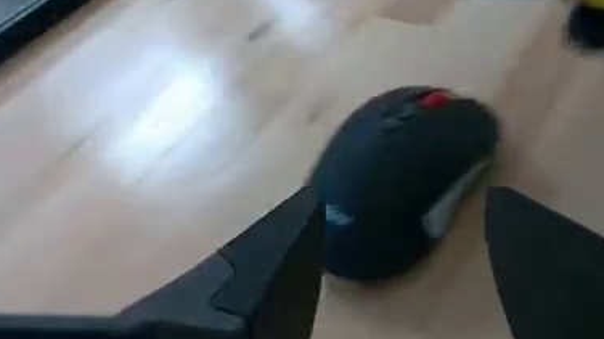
- Tell me the distance from the viewpoint to the black computer mouse. Answer in a sentence.
- The black computer mouse lies at roughly 0.206 m from the camera.
- Roughly how long would you say the black computer mouse is? Answer in a sentence.
- The object referred to as the black computer mouse is roughly 0.094 m long.
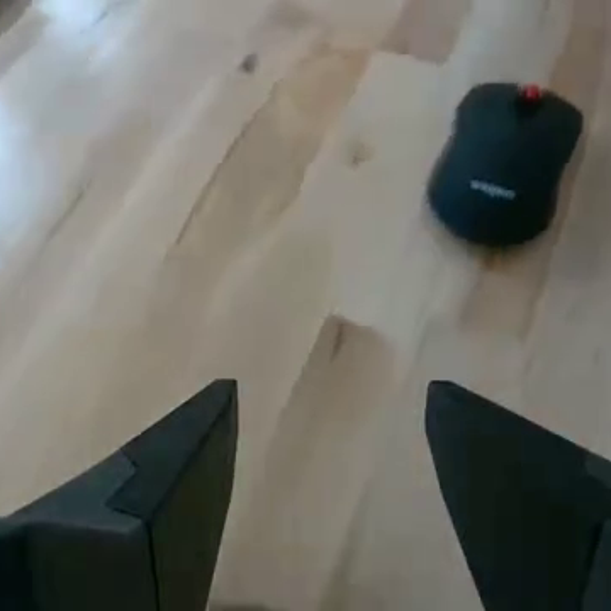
- Tell me the distance from the viewpoint to the mouse. Answer in a sentence.
- The mouse lies at roughly 0.247 m from the camera.
